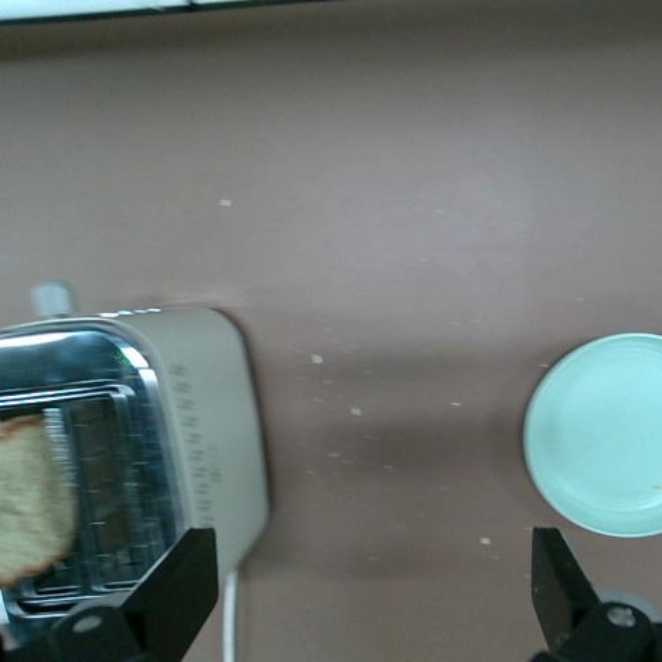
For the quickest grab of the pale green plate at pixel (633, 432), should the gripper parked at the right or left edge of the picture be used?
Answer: right
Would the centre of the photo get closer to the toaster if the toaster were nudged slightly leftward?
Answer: no
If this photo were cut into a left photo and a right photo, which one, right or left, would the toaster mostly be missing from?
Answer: right
